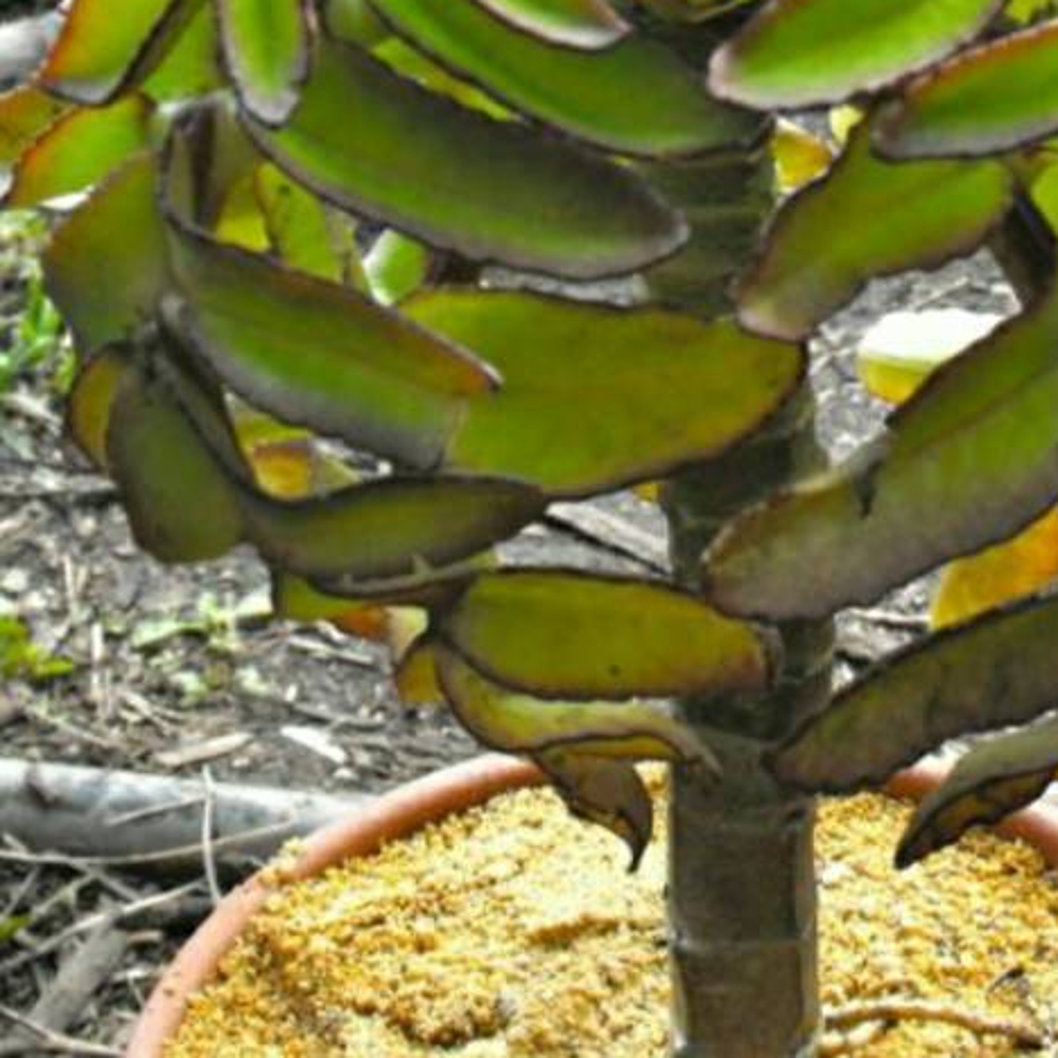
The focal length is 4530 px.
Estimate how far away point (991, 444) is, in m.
1.260
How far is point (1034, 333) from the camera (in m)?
1.266
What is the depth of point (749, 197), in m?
1.348
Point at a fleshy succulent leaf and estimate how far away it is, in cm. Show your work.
Location: (464, 172)
Edges: (252, 127), (672, 249)
Apparent span = √((672 − 252)² + (249 − 127)²) = 437 px
True span ≈ 12.0 cm
Depth = focal length × true span ÷ apparent span = 4530 × 12.0 ÷ 437 = 124.4 cm
